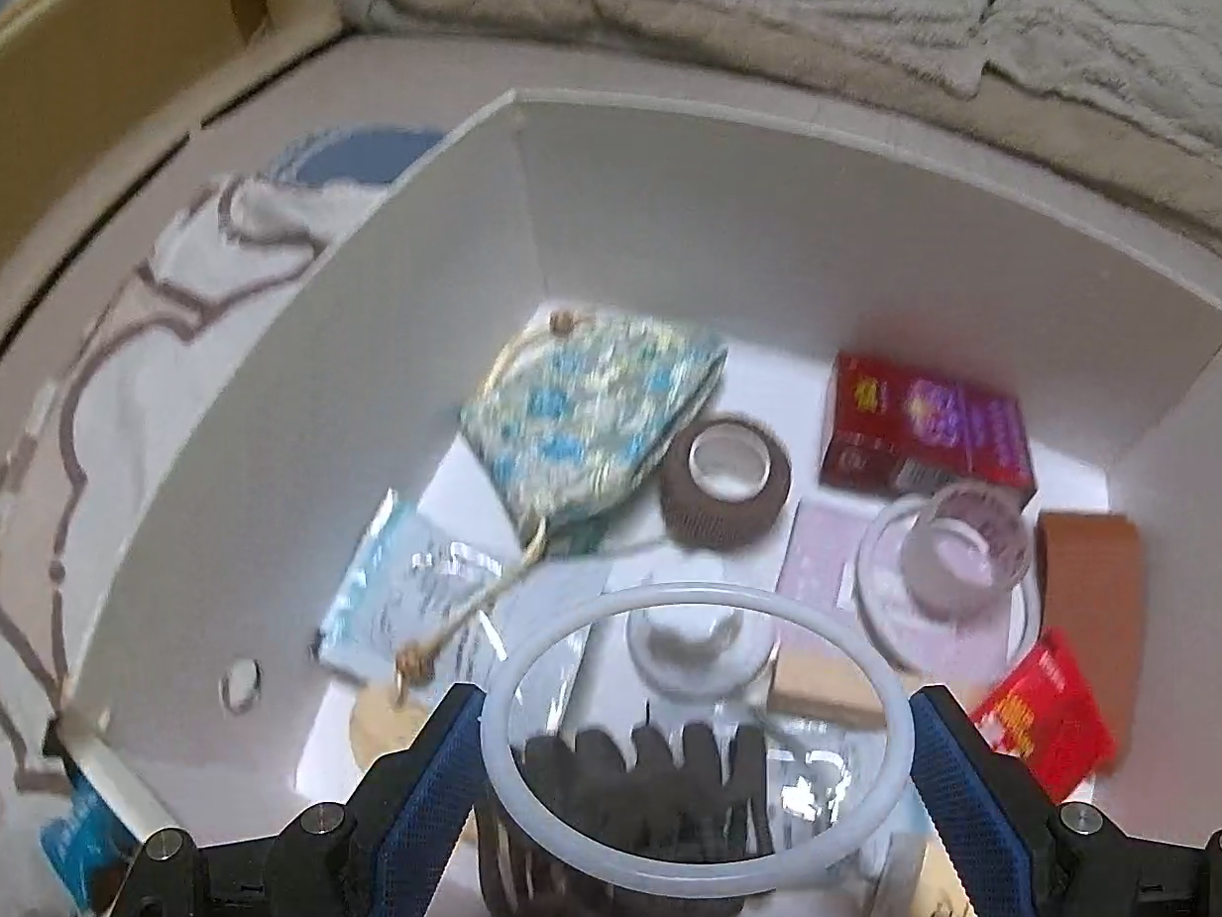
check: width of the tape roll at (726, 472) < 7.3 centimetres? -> Yes.
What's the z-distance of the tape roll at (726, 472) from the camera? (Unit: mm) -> It's 214 millimetres away.
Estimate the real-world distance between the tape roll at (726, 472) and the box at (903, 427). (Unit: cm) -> The distance is about 7.2 centimetres.
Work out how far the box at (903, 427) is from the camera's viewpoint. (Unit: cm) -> Maybe 22.4 centimetres.
